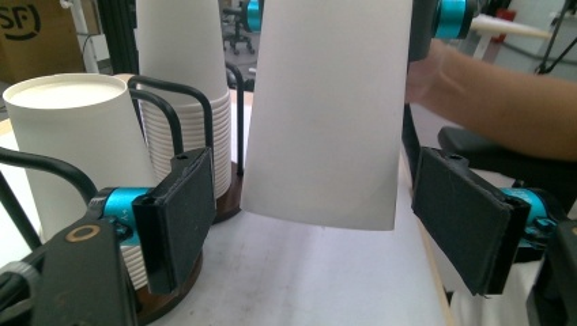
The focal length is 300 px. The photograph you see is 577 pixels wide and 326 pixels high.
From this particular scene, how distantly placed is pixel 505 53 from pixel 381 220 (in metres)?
5.156

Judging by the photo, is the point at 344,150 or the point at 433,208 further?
the point at 344,150

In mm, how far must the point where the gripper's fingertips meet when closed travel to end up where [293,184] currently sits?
13

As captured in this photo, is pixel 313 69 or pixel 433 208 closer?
pixel 433 208

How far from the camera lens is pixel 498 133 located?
327 mm

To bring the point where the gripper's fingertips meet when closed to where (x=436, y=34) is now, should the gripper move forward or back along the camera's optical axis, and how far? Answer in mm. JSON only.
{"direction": "forward", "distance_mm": 55}

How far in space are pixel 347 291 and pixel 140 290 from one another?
0.153 m

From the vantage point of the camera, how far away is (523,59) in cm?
383.3

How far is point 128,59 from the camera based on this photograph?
4.012ft

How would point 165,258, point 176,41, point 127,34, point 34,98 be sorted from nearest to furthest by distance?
point 165,258 < point 34,98 < point 176,41 < point 127,34

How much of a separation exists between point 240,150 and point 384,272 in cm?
18.1

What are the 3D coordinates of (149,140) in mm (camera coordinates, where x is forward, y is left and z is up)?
(250, 119, 19)

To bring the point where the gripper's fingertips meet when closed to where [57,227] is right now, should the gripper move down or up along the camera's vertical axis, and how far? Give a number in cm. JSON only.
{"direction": "down", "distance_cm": 2.8}

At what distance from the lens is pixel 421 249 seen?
0.282 metres

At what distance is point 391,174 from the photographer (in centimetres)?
11.5

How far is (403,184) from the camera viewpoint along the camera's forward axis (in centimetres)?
36.8

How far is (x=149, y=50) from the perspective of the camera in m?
0.210

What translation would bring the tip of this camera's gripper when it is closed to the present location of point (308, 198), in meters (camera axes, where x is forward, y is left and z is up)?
(0.011, 0.001, -0.008)

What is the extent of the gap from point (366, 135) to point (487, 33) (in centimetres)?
315.1

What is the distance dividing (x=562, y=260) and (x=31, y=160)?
18.0 cm

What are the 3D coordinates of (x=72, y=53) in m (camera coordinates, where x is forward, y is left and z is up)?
(2.180, 1.607, 0.815)

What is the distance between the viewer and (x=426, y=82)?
0.287 meters

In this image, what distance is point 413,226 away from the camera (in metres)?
0.306

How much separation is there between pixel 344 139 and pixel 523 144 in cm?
32.0

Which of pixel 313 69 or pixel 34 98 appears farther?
pixel 34 98

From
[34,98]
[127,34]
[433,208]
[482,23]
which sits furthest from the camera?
[482,23]

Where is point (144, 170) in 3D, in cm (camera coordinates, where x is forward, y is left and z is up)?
(18.1, 8.9, -0.5)
